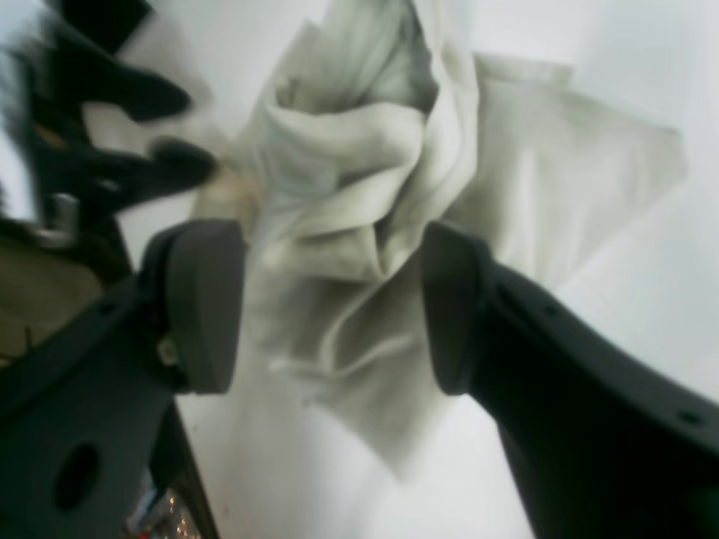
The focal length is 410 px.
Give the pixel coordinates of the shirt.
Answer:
(359,180)

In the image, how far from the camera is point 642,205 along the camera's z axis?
0.647ft

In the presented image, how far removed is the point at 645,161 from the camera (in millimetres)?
200

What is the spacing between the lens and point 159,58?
1.372 feet

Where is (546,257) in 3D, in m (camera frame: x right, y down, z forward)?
(0.089, -0.006, 0.203)

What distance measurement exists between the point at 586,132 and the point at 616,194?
0.034m

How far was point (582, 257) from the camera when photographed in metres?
0.201

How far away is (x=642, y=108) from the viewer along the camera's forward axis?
0.206m

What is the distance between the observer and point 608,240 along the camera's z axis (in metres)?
0.199

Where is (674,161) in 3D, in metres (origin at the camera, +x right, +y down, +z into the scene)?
(0.143, -0.049, 0.197)

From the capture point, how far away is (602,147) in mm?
204

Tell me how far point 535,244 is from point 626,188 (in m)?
0.048

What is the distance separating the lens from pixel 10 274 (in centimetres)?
67.9
